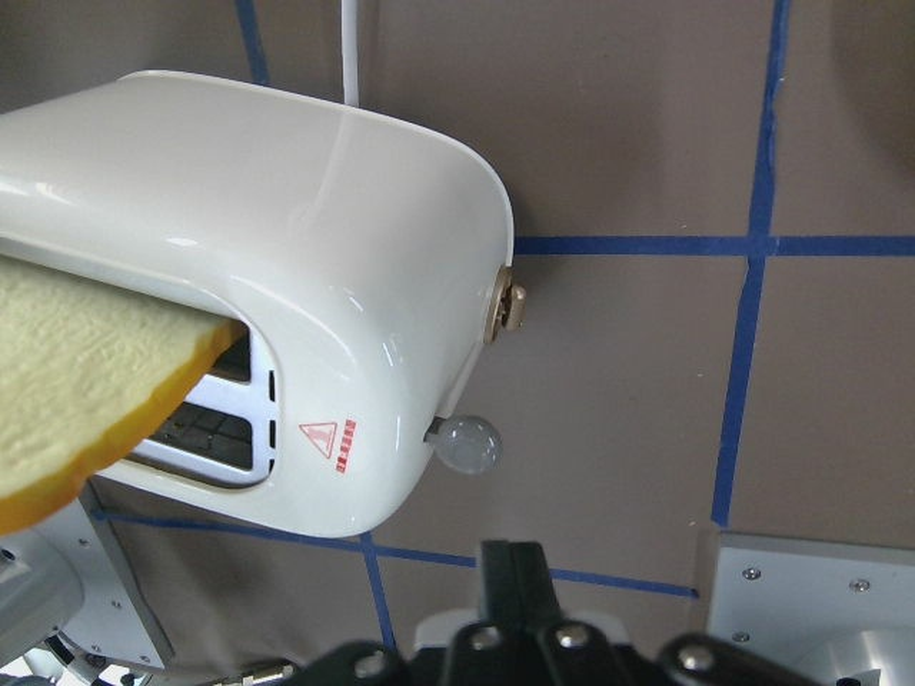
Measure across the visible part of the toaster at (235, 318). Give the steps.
Real span ≈ 18.5 cm
Edges: (193, 503), (287, 93)
Span in pixels = sqrt((287 - 193)^2 + (503 - 93)^2) = 421 px
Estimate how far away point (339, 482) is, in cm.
23.3
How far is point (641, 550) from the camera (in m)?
0.434
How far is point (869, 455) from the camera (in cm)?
35.7
